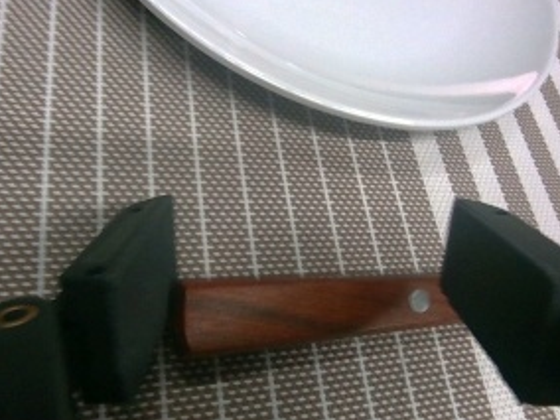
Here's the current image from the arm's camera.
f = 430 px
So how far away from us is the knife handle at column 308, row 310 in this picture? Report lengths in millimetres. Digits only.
101

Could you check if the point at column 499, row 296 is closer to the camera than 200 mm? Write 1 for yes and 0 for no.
1

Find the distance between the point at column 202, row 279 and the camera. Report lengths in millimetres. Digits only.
107

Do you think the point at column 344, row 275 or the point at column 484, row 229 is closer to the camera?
point at column 484, row 229

